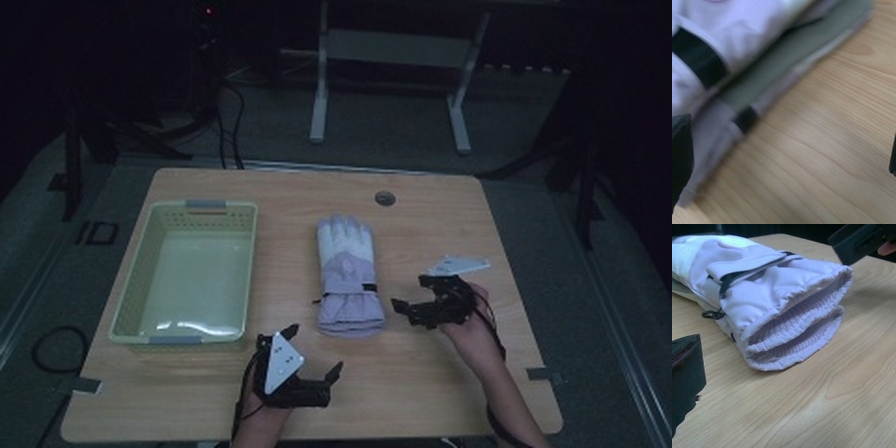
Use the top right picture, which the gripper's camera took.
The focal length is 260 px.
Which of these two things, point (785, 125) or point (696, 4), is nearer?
point (696, 4)

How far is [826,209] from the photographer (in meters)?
0.148

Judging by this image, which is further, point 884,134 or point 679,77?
point 884,134

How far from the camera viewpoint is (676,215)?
0.148 metres

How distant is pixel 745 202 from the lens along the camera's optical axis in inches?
5.94

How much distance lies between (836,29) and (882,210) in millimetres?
130

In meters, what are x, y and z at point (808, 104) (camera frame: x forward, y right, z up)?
(0.187, 0.017, 0.005)

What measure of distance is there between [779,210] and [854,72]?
116 mm

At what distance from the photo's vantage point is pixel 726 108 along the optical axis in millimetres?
155

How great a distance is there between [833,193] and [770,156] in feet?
0.144

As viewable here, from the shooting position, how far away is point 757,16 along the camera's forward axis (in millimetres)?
146

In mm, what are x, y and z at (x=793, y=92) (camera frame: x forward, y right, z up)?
(193, 7, 14)

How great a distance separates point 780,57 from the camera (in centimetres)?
17.6

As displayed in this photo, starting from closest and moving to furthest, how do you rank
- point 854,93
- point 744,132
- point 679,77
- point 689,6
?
point 679,77 → point 689,6 → point 744,132 → point 854,93

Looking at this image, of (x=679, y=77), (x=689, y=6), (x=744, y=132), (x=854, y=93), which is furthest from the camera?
(x=854, y=93)

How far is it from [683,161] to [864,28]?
196mm

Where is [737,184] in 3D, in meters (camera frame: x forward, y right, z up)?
(0.157, -0.029, -0.044)

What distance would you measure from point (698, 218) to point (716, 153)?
39mm

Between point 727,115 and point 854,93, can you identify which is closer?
point 727,115

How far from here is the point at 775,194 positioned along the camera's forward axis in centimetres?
15.3

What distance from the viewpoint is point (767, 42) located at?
0.151 m

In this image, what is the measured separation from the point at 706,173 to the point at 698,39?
0.074 m

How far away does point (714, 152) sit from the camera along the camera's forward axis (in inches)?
5.83
